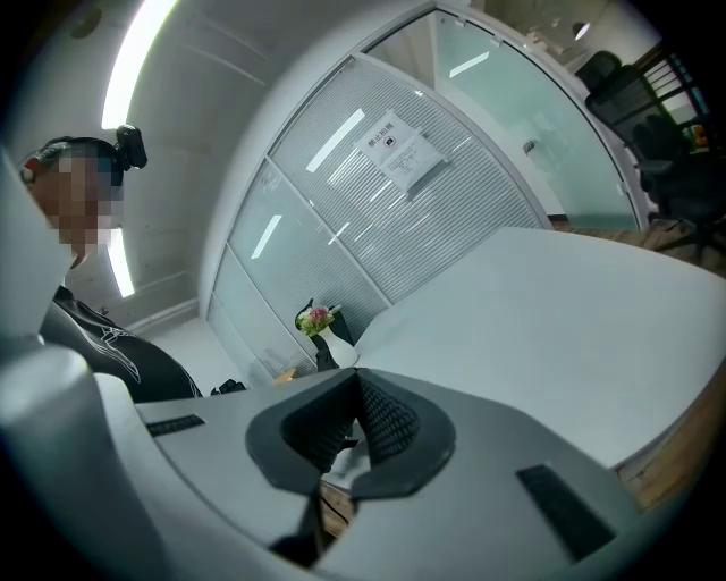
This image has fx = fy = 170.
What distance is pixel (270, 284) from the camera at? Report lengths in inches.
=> 64.1
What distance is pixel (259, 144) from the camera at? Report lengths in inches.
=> 46.5
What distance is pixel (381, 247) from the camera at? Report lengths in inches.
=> 43.7
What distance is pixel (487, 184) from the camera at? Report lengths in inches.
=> 30.1
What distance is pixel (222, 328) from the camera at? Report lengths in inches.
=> 97.8
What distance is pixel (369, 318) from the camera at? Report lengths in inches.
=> 51.8
